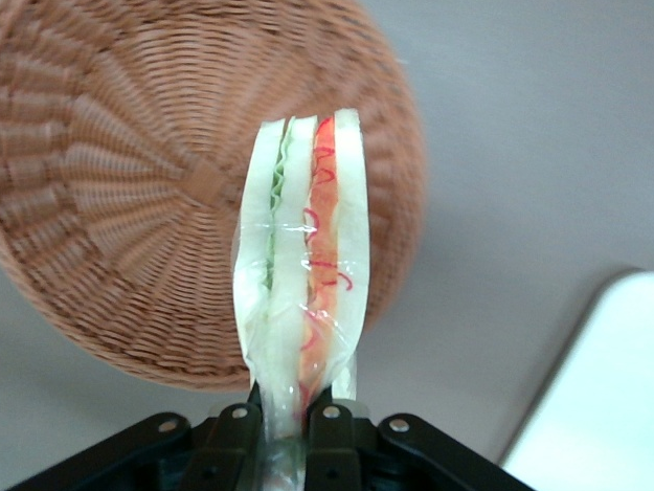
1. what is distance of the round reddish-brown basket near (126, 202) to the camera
12.0 in.
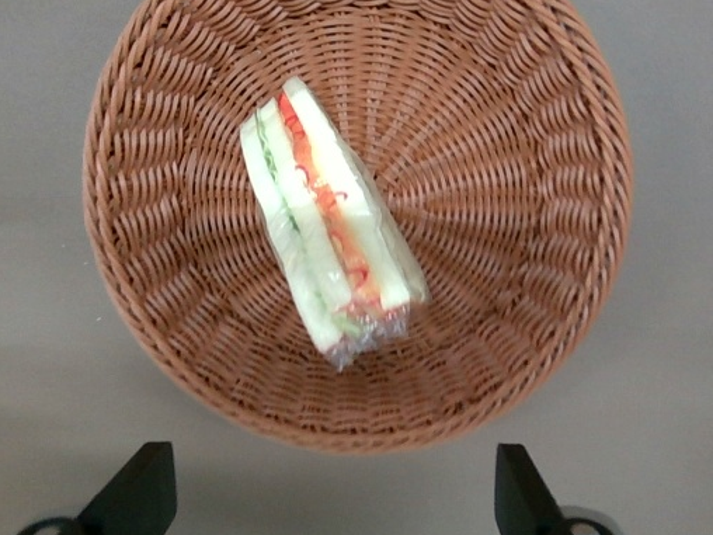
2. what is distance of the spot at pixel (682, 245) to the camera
13.5 in.
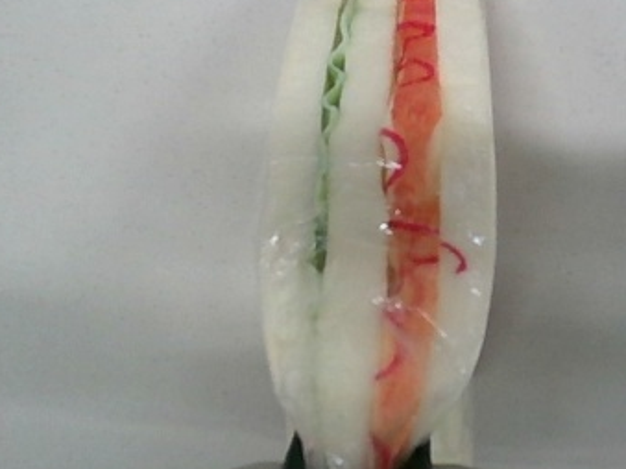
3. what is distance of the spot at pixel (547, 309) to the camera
9.0 in.
